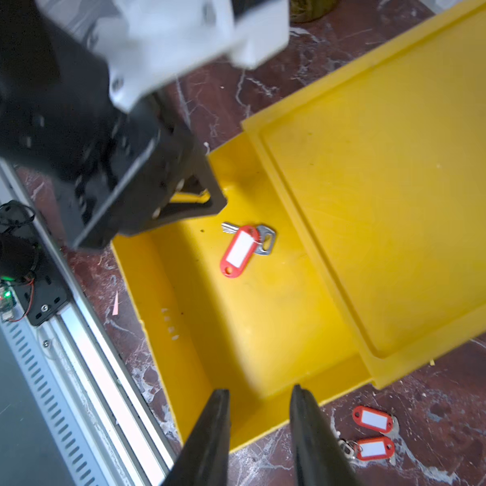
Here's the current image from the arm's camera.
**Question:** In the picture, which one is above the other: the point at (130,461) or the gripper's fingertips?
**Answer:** The gripper's fingertips.

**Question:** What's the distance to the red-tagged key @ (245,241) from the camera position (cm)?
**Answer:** Around 25 cm.

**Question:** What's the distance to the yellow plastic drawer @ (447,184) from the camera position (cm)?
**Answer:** Around 18 cm.

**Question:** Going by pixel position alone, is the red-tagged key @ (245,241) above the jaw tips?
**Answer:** Yes.

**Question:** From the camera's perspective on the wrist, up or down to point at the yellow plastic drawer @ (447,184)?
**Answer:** Up.

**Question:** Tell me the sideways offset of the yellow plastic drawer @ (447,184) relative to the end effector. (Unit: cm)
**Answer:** Right: 12 cm.

